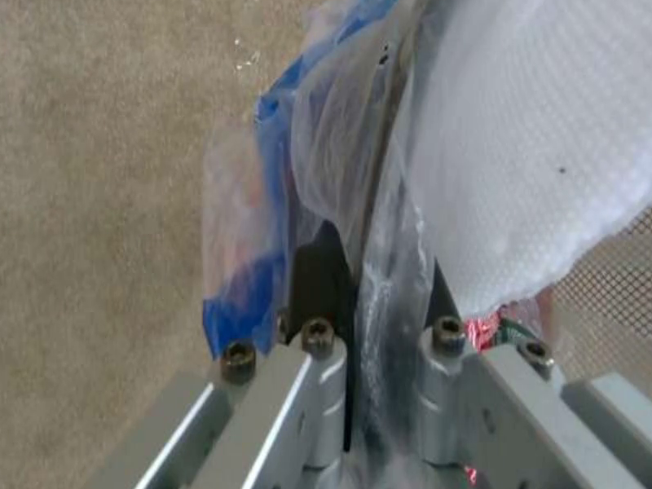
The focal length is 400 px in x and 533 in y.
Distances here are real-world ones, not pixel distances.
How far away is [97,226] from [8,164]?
0.336ft

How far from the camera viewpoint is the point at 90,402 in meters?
0.44

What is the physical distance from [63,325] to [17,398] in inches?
2.71

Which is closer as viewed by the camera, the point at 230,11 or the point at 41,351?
the point at 41,351

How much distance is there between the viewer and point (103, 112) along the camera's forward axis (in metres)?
0.47

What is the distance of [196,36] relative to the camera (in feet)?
1.70

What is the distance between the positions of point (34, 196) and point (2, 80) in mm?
104

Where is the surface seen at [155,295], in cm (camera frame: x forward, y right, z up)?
(47.6, -20.5, -4.6)

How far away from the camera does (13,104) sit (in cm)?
43.8

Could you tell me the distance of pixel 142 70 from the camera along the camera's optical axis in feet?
1.61

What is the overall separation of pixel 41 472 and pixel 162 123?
320mm

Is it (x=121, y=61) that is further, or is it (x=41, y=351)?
(x=121, y=61)

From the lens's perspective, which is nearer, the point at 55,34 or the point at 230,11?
the point at 55,34

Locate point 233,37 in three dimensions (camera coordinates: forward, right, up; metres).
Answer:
(0.535, -0.125, 0.210)

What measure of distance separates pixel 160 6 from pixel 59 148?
18.1 cm

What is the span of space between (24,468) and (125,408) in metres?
0.10

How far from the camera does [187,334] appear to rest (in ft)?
1.59

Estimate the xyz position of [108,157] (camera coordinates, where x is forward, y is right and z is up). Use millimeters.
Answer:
(469, -259, 78)

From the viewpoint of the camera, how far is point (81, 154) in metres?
0.46

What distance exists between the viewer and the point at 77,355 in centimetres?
44.2

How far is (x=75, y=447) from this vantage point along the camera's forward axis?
1.422ft
